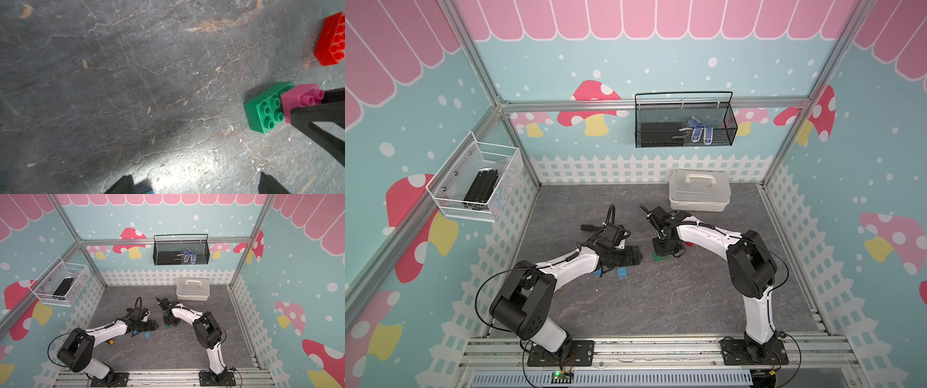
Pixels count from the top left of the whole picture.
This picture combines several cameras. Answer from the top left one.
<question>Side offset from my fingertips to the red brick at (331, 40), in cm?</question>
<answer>19.0 cm right, approximately.</answer>
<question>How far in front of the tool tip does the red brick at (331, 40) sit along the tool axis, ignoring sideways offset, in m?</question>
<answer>Looks like 0.150 m.</answer>
